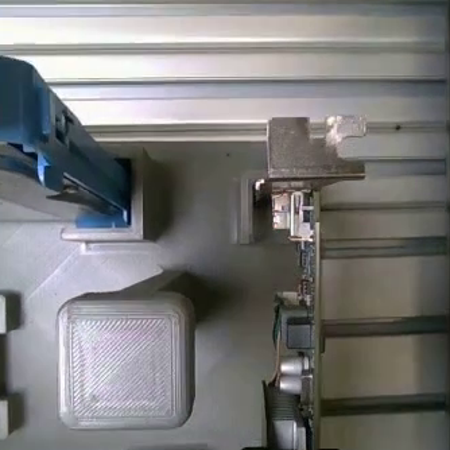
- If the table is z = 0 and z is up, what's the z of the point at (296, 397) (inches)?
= 3.9
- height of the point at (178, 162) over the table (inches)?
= 0.0
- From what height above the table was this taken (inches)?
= 10.2
